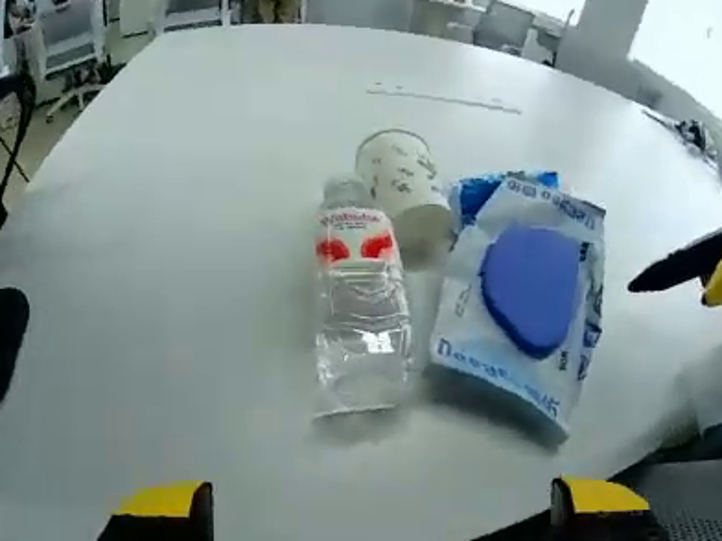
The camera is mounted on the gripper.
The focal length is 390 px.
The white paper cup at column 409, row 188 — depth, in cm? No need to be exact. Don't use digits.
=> twenty-eight centimetres
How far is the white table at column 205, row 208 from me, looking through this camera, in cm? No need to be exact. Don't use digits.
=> thirty-two centimetres
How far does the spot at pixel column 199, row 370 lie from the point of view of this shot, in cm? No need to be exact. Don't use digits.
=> twenty-one centimetres
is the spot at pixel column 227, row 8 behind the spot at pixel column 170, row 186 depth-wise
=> yep
